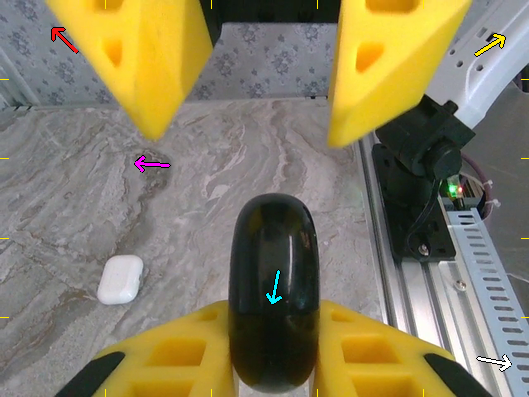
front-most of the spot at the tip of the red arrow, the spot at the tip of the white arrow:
the spot at the tip of the white arrow
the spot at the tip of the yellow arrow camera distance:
27.7cm
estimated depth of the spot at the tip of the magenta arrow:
52.4cm
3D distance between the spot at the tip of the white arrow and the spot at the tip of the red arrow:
86.2cm
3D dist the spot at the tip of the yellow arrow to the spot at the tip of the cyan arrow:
33.5cm
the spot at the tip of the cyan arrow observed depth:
6.1cm
